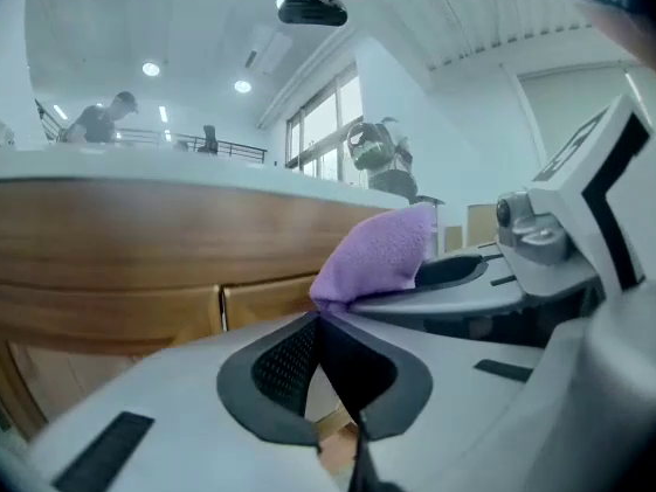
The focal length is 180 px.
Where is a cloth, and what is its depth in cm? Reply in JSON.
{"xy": [379, 256], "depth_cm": 10.4}
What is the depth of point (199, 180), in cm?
11.5
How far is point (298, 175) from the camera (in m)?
0.169
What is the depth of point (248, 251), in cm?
13.8
